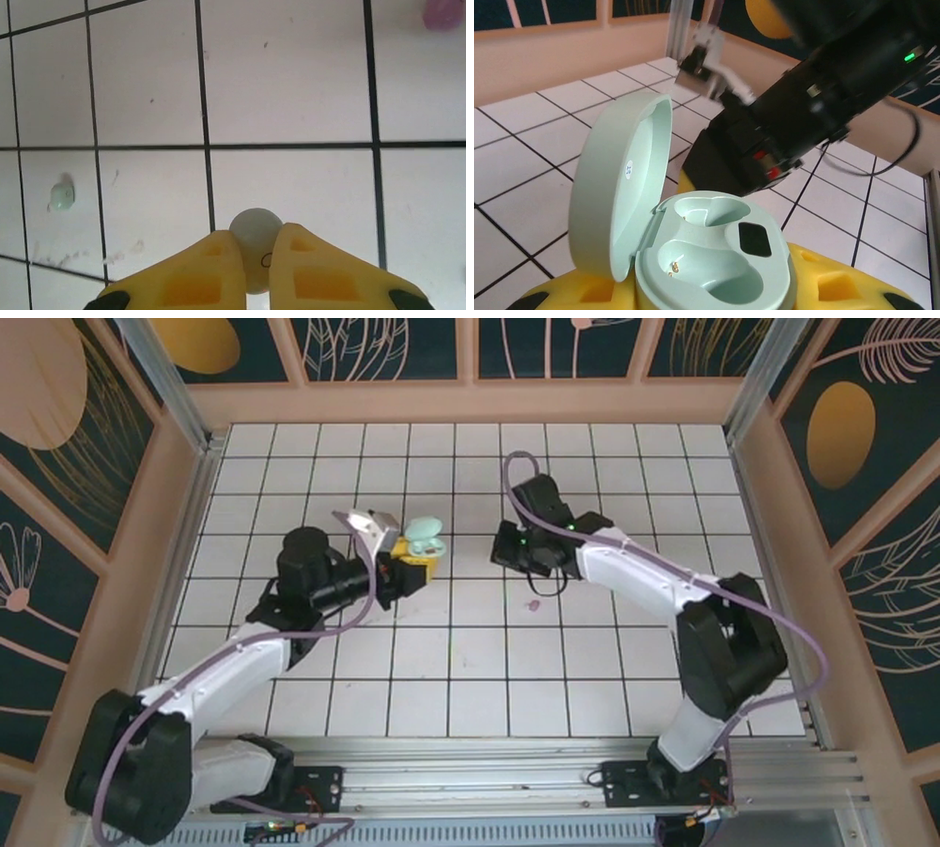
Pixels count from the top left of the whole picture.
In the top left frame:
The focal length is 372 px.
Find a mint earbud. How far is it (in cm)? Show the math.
Pixel: (62, 195)
Edges: (62, 182), (62, 210)
Apparent span = 210 − 182 = 28 px
Physical span ≈ 2.2 cm
Distance from the camera = focal length × physical span ÷ apparent span = 372 × 2.2 ÷ 28 = 29.2 cm
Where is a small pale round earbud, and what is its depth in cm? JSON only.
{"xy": [256, 236], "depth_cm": 8.8}
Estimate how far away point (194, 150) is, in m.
0.233
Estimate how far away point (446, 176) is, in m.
0.167
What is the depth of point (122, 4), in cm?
25.6
